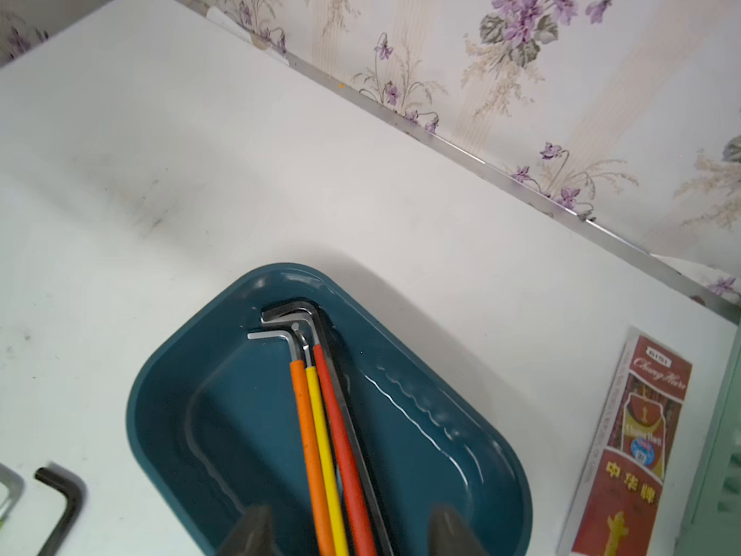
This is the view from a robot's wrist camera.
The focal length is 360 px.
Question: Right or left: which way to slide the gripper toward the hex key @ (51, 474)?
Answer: The answer is left.

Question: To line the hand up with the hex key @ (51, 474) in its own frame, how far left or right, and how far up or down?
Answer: Go 21.1 centimetres to the left and 12.2 centimetres down.

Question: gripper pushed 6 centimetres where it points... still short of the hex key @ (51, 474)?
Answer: yes

